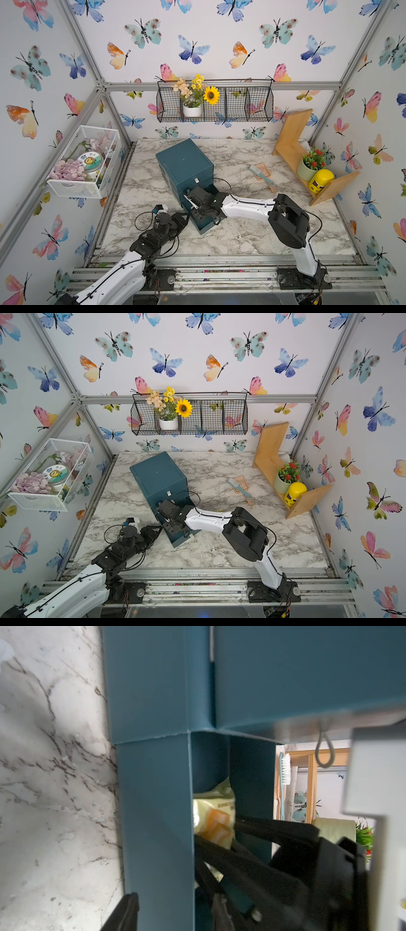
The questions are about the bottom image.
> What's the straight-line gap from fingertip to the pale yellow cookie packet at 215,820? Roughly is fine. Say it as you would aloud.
seven centimetres
